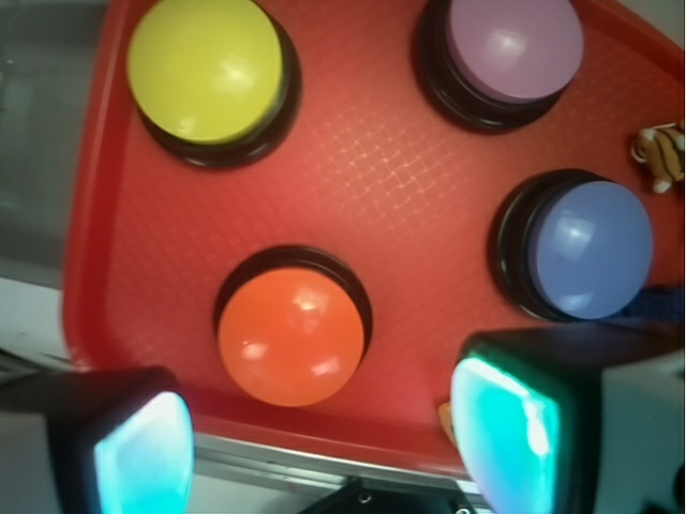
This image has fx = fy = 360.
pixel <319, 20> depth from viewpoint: 17.8 cm
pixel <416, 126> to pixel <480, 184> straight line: 4.8 cm
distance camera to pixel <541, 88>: 15.8 cm
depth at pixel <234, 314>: 16.1 cm
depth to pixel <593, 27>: 18.6 cm
